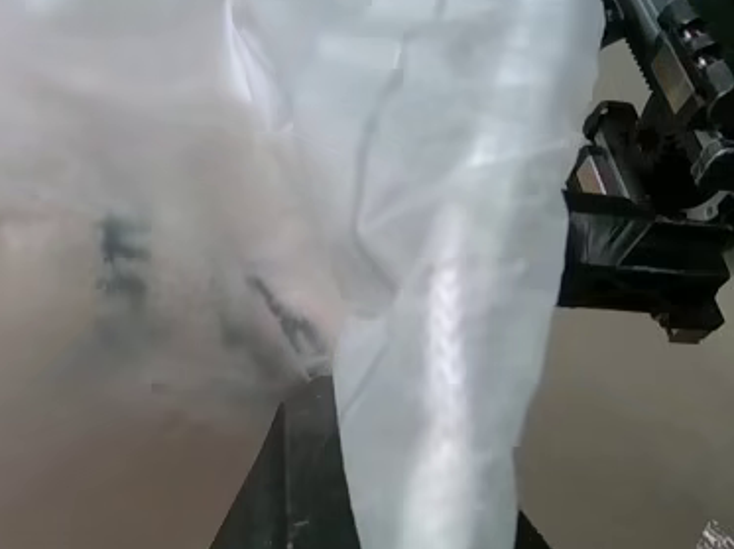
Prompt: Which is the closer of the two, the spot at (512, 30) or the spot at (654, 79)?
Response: the spot at (512, 30)

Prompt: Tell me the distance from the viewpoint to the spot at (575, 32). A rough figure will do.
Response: roughly 8 centimetres

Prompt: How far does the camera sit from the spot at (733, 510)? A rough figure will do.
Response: roughly 31 centimetres

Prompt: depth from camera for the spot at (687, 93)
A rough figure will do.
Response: roughly 17 centimetres

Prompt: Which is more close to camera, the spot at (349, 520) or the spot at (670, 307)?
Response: the spot at (349, 520)

